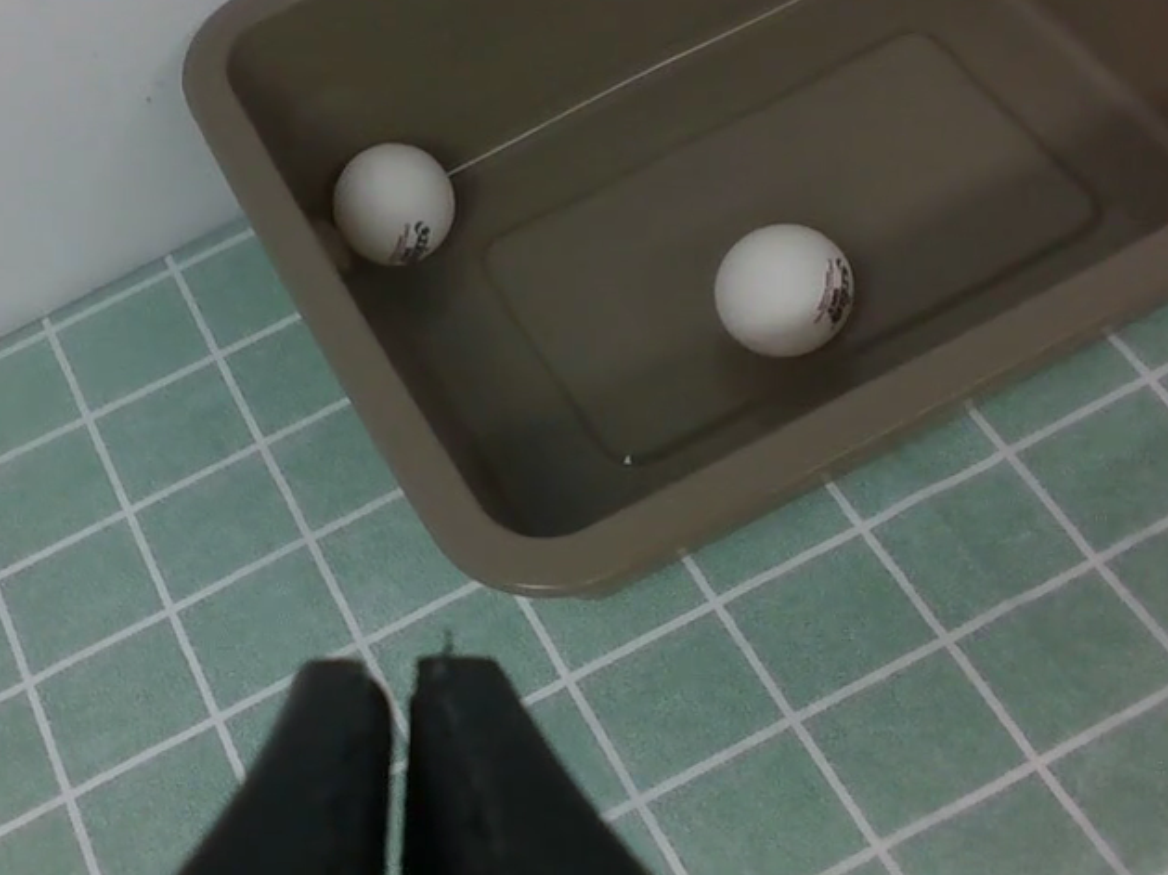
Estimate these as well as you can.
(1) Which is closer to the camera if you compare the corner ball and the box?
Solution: the box
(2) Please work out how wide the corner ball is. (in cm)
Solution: 4.0 cm
